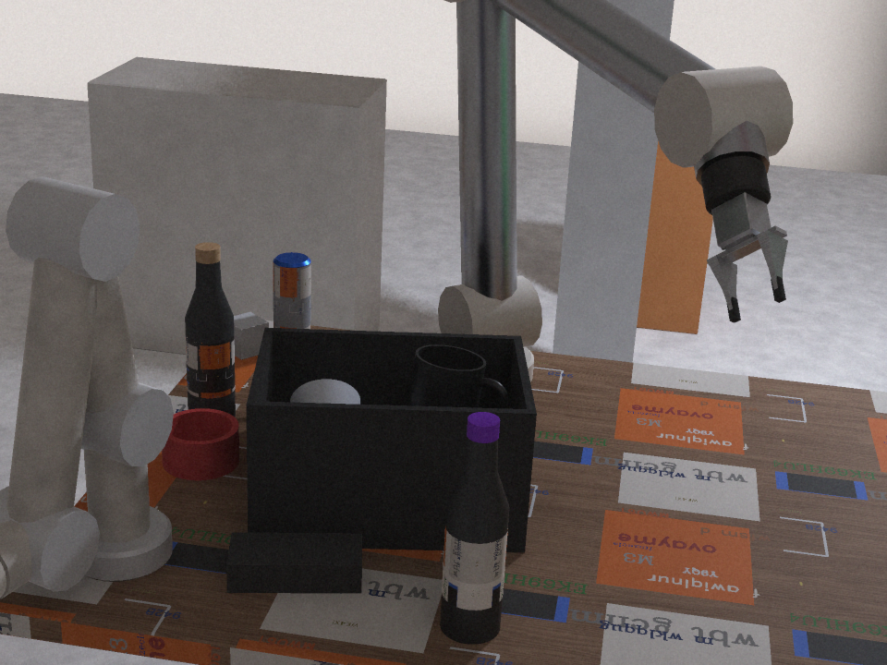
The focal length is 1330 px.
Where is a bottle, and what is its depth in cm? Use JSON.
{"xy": [475, 539], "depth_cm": 124.4}
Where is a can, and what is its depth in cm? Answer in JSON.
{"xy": [292, 291], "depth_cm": 185.5}
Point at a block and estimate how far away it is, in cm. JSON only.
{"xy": [248, 334], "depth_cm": 185.4}
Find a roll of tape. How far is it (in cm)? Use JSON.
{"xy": [205, 453], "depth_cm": 154.0}
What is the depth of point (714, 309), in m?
4.251
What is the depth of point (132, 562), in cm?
135.1
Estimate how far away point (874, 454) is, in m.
1.692
